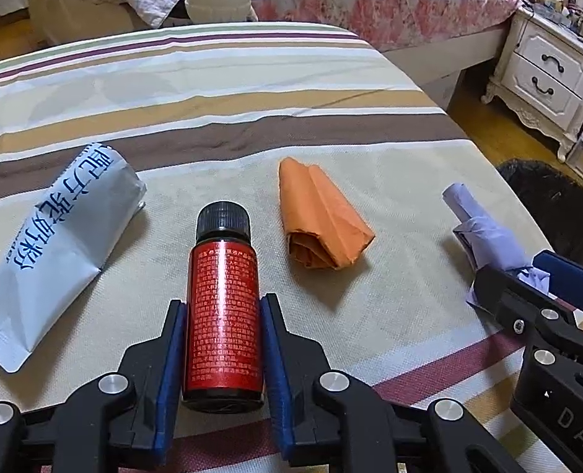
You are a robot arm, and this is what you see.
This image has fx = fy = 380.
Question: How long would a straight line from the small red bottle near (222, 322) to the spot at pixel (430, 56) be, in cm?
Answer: roughly 117.9 cm

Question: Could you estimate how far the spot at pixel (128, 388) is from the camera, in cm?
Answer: roughly 7.2 cm

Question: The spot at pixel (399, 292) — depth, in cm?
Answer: roughly 15.0 cm

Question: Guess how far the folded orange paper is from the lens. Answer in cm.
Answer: roughly 14.1 cm

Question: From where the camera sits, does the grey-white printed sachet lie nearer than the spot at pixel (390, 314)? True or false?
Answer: true

